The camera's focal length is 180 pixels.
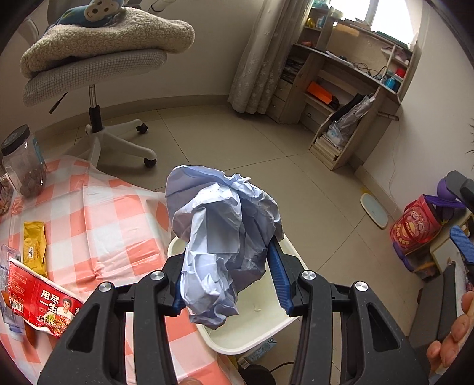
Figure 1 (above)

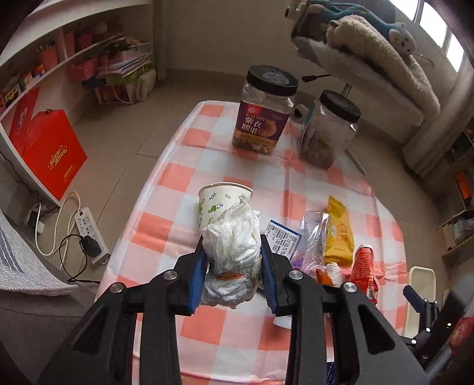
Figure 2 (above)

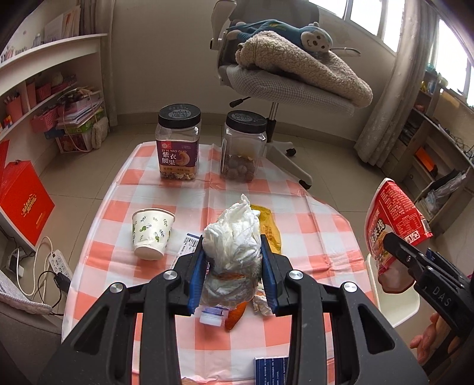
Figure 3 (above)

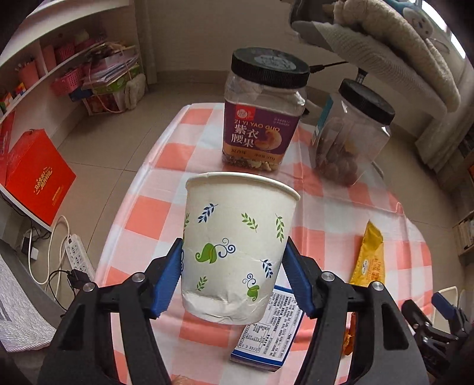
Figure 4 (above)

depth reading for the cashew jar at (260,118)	20 centimetres
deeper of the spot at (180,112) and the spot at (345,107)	The spot at (180,112)
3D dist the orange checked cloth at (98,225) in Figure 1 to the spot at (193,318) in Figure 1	31 centimetres
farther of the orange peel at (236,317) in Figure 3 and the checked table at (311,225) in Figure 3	The checked table
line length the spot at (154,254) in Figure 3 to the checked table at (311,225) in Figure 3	34 centimetres
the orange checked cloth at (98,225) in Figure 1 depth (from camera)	27 centimetres
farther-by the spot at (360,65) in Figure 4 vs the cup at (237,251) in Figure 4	12 centimetres
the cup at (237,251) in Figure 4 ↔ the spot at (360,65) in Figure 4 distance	38 centimetres
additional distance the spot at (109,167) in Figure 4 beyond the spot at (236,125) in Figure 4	40 centimetres
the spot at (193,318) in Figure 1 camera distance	7 centimetres
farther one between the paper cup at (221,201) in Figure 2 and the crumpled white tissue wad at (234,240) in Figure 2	The paper cup
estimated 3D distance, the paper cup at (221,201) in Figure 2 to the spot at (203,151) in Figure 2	16 centimetres
